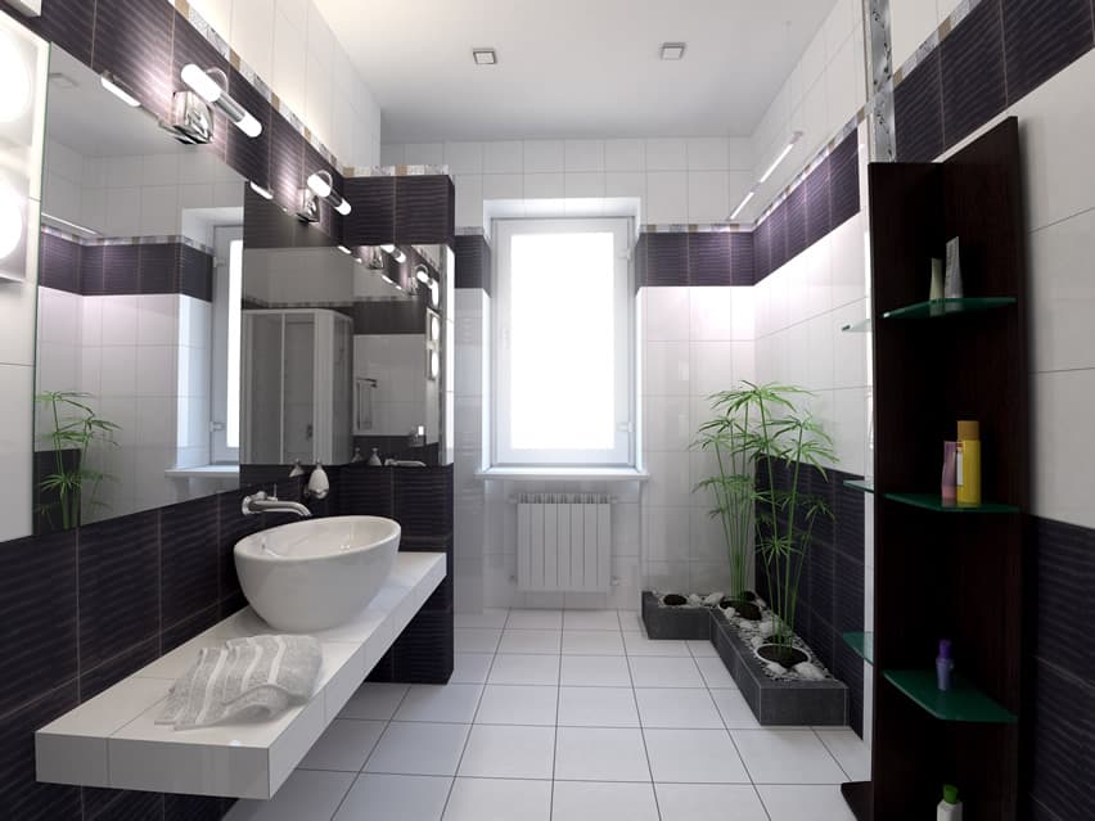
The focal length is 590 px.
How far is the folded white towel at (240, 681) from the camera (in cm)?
122.4
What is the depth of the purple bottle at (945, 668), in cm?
150.1
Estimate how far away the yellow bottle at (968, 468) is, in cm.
140.5
